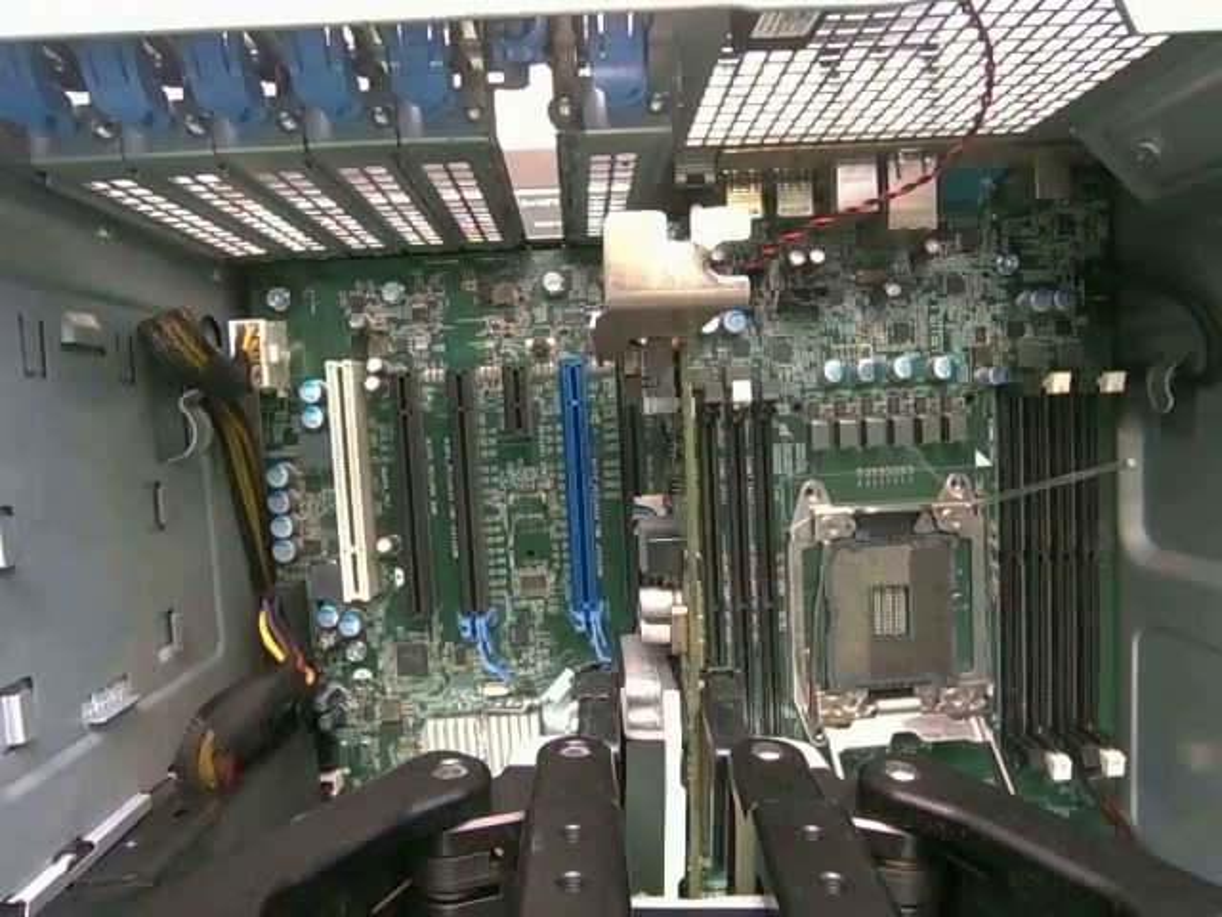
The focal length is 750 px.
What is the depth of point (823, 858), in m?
0.08
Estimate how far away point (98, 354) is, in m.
0.20
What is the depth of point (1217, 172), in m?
0.20
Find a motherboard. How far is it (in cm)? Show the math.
Location: (489, 511)
Edge pixels: (270, 470), (1107, 495)
Span in pixels = √((1107 - 270)² + (495 - 470)²) = 837 px
Physical span ≈ 31.5 cm
Distance from the camera = focal length × physical span / span in pixels = 750 × 31.5 / 837 = 28.2 cm
